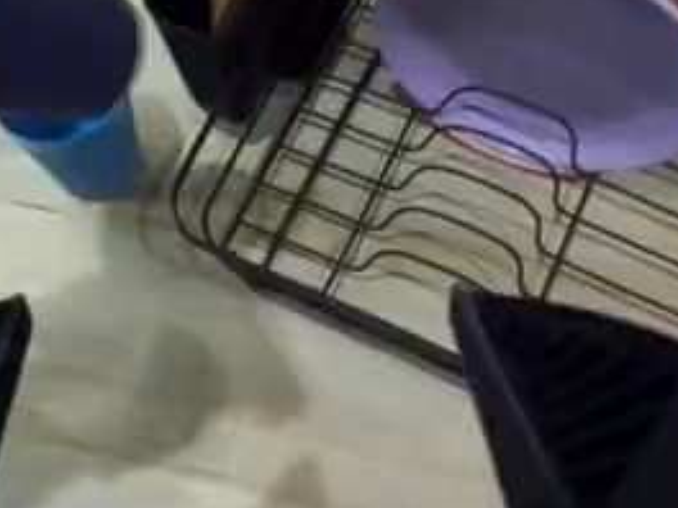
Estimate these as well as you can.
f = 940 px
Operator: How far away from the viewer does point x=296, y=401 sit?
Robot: around 53.0 cm
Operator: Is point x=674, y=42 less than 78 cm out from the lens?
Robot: yes
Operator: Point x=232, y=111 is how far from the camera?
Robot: around 53.0 cm
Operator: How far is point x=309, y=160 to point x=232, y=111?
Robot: around 6.6 cm
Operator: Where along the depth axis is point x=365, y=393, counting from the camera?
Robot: around 53.3 cm
